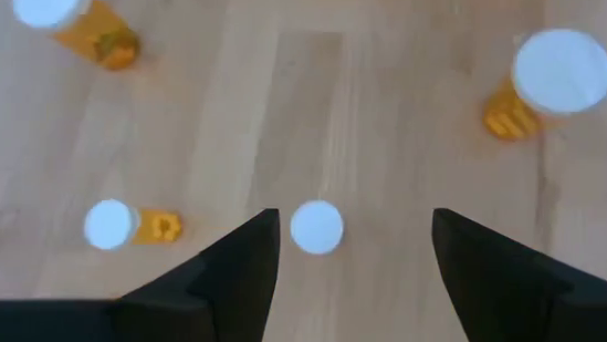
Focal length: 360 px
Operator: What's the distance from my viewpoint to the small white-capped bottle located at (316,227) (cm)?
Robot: about 17.4 cm
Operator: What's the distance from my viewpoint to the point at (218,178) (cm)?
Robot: about 25.3 cm
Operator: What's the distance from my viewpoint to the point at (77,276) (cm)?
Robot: about 25.7 cm
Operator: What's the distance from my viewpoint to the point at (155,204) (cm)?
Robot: about 25.7 cm
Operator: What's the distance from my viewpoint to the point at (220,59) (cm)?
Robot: about 27.0 cm
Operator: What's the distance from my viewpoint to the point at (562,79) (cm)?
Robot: about 16.3 cm
